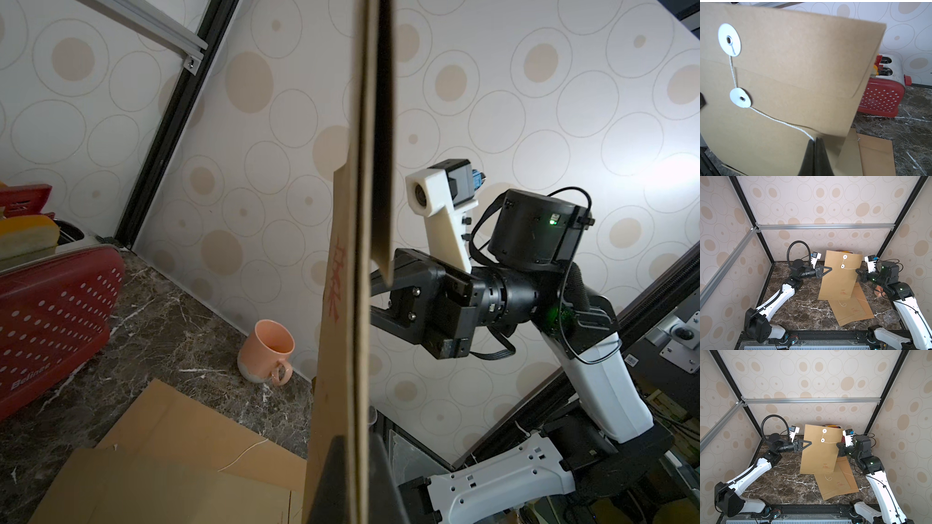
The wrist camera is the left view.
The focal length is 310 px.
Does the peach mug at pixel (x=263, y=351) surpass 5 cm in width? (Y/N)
Y
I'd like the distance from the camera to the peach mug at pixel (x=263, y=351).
0.586 m
